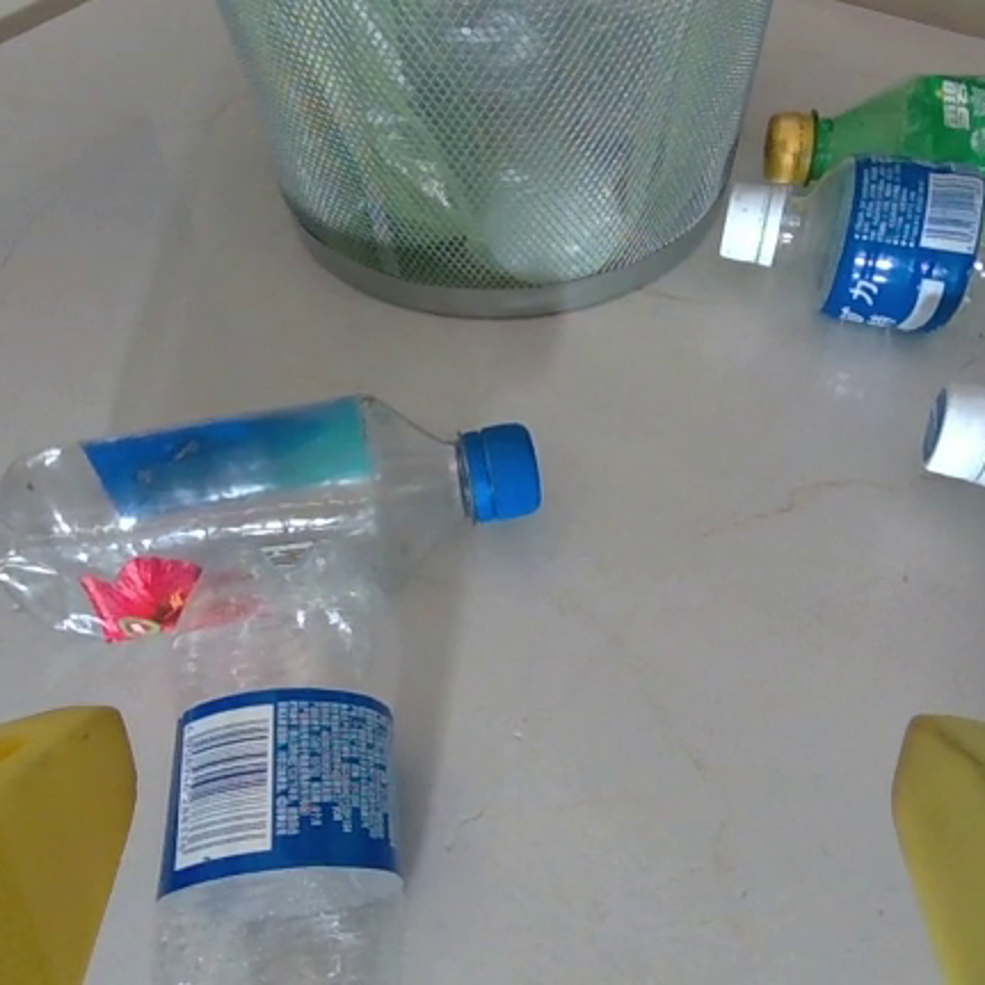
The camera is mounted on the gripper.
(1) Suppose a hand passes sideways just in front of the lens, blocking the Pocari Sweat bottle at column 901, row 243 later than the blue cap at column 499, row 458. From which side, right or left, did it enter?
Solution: left
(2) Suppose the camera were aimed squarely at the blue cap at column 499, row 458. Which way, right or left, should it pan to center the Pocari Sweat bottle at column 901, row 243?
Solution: right
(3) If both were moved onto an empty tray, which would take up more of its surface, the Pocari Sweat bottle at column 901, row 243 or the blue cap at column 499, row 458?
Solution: the Pocari Sweat bottle
